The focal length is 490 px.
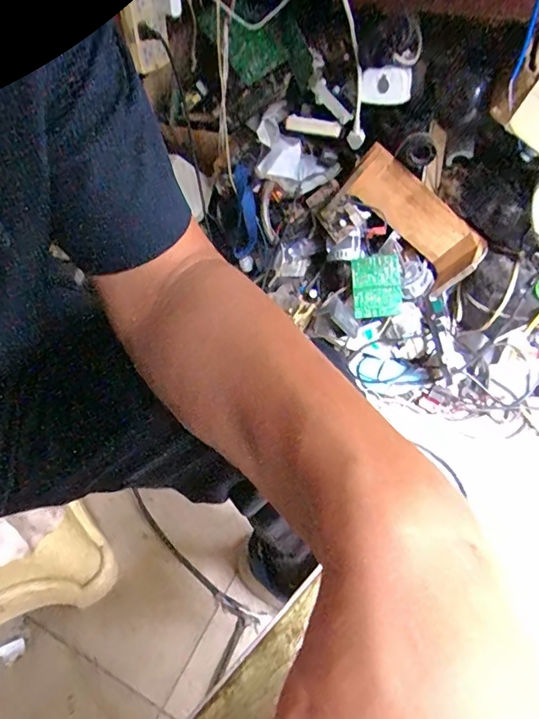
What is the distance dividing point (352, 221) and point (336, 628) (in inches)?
37.39

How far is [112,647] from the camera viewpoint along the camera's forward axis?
2.263 ft

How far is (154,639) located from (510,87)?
996mm

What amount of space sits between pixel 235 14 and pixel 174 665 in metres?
1.07

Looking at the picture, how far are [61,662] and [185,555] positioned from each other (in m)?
0.21

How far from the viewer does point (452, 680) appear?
10.5 centimetres

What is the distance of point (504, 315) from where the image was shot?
37.23 inches

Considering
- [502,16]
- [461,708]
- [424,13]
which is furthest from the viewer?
[424,13]

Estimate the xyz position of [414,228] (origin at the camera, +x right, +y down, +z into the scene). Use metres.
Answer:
(0.302, -0.273, 1.011)

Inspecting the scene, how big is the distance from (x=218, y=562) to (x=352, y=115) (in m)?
0.83

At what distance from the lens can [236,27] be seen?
0.90 meters

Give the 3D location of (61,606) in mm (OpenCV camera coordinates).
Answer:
(-306, 364, 716)

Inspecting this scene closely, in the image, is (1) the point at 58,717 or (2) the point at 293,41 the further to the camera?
(2) the point at 293,41

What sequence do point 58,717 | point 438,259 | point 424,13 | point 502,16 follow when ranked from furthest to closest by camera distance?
point 438,259 > point 424,13 > point 502,16 > point 58,717

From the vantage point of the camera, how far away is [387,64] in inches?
33.16

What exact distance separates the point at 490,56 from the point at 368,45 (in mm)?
203

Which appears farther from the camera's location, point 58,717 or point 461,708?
point 58,717

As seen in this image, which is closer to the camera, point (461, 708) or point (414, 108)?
point (461, 708)

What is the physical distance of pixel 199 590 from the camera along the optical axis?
74.2 centimetres

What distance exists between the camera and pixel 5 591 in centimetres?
61.2

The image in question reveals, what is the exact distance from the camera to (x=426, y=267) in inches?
40.59

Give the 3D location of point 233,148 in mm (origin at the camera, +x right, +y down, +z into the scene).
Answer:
(-71, -418, 962)

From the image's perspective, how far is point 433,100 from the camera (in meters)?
0.91
